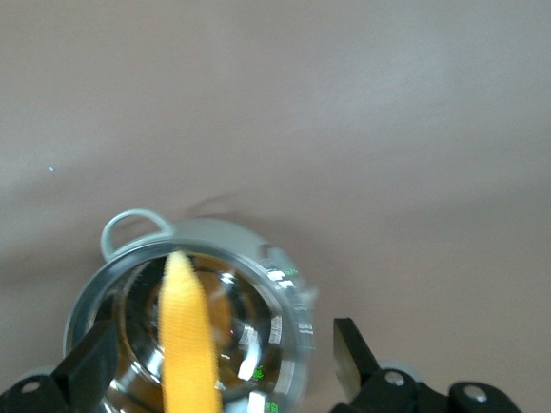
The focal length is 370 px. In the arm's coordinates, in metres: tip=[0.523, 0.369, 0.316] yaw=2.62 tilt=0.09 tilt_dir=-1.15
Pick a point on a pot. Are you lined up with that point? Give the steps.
Pot: pixel (268, 284)
Where the gripper would land: (259, 221)
Gap right in the picture ≈ 0.015 m
Gap up in the picture ≈ -0.039 m
Picture right, in the arm's axes = (cos(yaw), sin(yaw)) = (cos(2.62), sin(2.62)) = (-0.867, 0.498)
Picture up, in the arm's axes = (-sin(yaw), cos(yaw)) = (-0.498, -0.867)
Move = gap right × picture right + gap up × picture up = 0.015 × (-0.867, 0.498) + (-0.039) × (-0.498, -0.867) = (0.006, 0.041) m
Goal = tip + move = (0.523, 0.369) + (0.006, 0.041) = (0.529, 0.410) m
Distance to move = √(0.006² + 0.041²) = 0.041 m
Lined up (within 0.02 m)? 0.041 ≥ 0.02, so no
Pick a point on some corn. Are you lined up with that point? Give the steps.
Corn: pixel (189, 340)
Where the gripper would land: (259, 221)
Gap right in the picture ≈ -0.051 m
Gap up in the picture ≈ -0.074 m
Picture right, in the arm's axes = (cos(yaw), sin(yaw)) = (cos(2.62), sin(2.62)) = (-0.867, 0.498)
Picture up, in the arm's axes = (-sin(yaw), cos(yaw)) = (-0.498, -0.867)
Move = gap right × picture right + gap up × picture up = -0.051 × (-0.867, 0.498) + (-0.074) × (-0.498, -0.867) = (0.081, 0.039) m
Goal = tip + move = (0.523, 0.369) + (0.081, 0.039) = (0.604, 0.408) m
Distance to move = √(0.081² + 0.039²) = 0.090 m
Lined up (within 0.02 m)? 0.090 ≥ 0.02, so no
